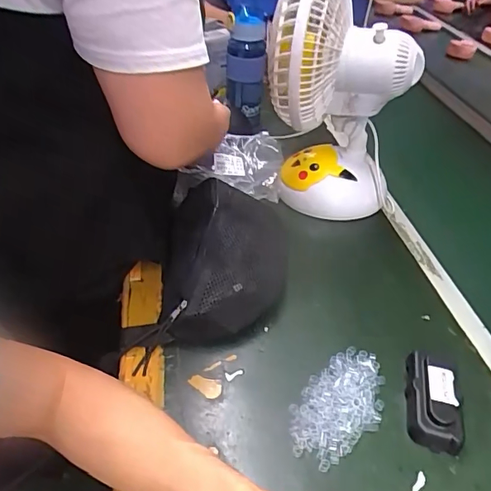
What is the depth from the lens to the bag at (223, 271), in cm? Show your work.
Opposite edges: (211, 178), (211, 344)
Actual span parallel to the image plane ~ 21.1 cm
Apparent span = 344 - 178 = 166 px
Focal length ~ 460 px
Depth = focal length * actual span / apparent span = 460 * 21.1 / 166 = 58.5 cm
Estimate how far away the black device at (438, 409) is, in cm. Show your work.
Opposite edges: (432, 357), (437, 452)
Actual span parallel to the image plane ~ 9.7 cm
Apparent span = sqrt((437 - 432)**2 + (452 - 357)**2) = 95 px
Depth = focal length * actual span / apparent span = 460 * 9.7 / 95 = 47.0 cm
